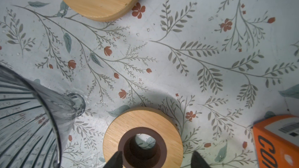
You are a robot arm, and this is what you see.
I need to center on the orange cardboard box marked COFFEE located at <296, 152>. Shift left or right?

Right.

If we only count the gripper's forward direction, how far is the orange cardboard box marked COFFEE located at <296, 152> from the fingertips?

1 cm.

